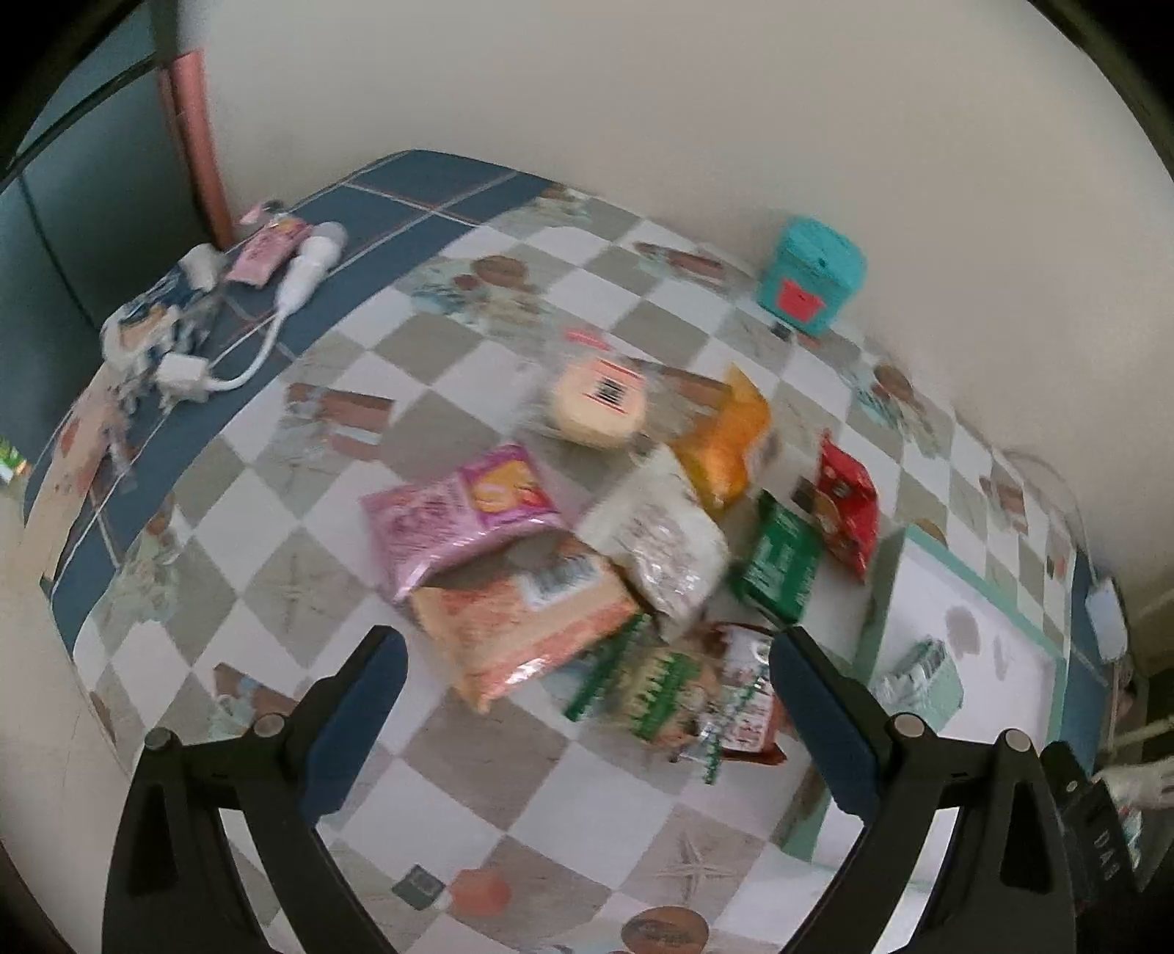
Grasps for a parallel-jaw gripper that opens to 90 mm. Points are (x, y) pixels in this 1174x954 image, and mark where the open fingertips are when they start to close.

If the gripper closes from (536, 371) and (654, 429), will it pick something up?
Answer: Yes

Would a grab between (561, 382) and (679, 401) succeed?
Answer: No

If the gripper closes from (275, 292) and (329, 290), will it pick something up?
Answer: Yes

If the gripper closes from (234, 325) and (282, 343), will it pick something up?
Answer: No

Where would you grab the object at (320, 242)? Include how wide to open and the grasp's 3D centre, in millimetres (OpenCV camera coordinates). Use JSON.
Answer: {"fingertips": [[285, 270], [340, 279]], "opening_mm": 78, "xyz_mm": [-250, -211, 317]}

